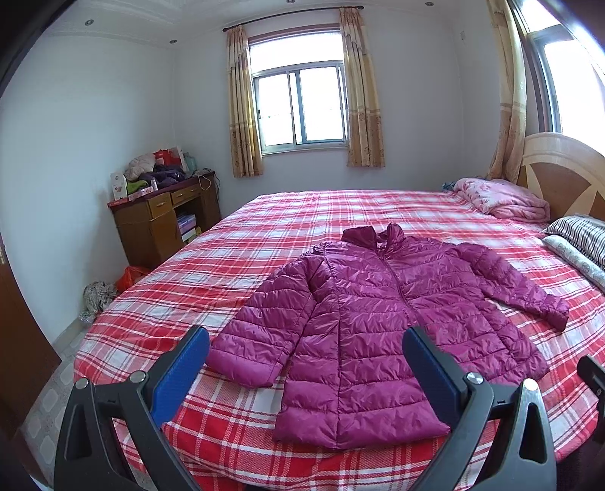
- Give the depth of the magenta quilted puffer jacket located at (382, 325) relative to the camera. Answer in m.
- 0.36 m
- Tell me how far into the scene the red plaid bed located at (264, 233) sits, measured from the camera. Answer in m.
- 0.87 m
- When you look at this picture and think about how far things are from the camera, which would you say is nearer, the cluttered wooden desk located at (163, 218) or the spot at pixel (435, 176)?
- The cluttered wooden desk located at (163, 218)
- Determine the distance from the red plaid bed located at (264, 233) to the cluttered wooden desk located at (163, 218). Answer in m.
- 1.31 m
